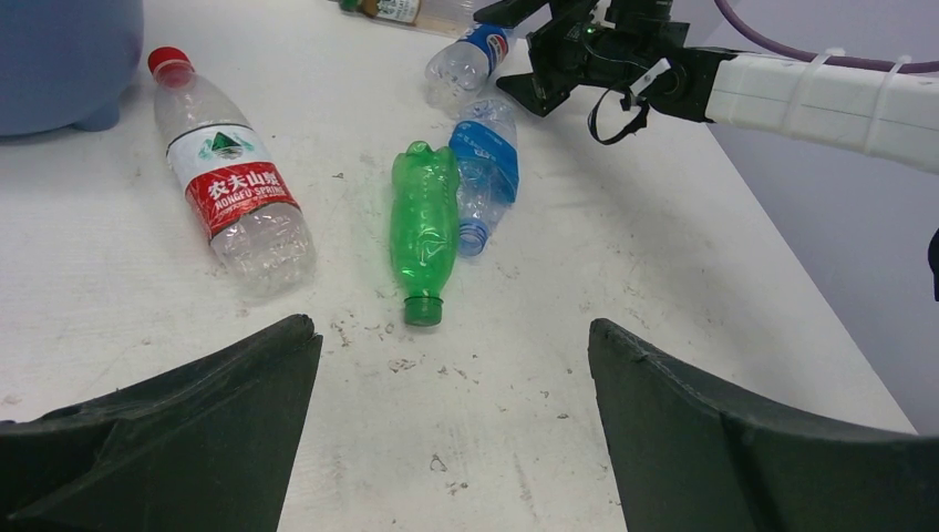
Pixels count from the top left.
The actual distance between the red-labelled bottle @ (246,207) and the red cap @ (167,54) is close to 17 centimetres.
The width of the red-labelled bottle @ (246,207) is 7 centimetres.
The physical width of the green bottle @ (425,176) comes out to 6 centimetres.
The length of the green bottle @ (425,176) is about 16 centimetres.
